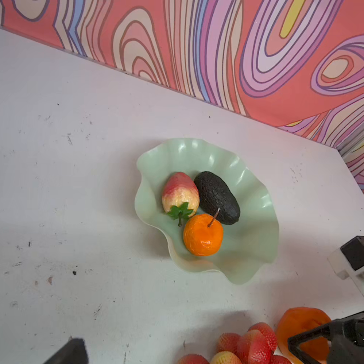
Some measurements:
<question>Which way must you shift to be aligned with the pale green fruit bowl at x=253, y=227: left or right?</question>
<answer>right</answer>
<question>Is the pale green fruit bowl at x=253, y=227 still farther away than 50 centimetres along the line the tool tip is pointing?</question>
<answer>no</answer>
